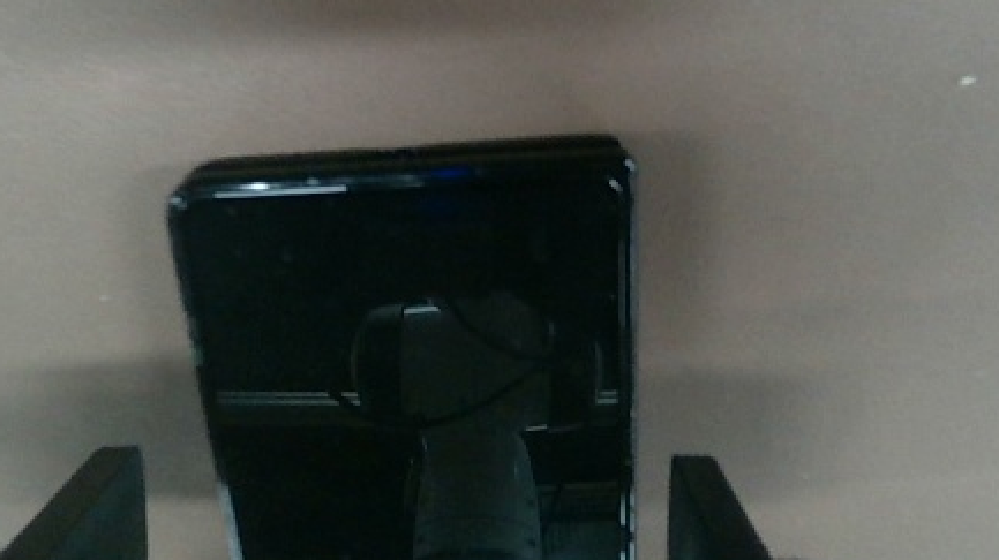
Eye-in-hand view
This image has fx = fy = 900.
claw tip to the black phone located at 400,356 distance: 0.033 meters
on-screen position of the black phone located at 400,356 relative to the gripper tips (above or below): above
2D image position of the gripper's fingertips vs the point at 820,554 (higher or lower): higher
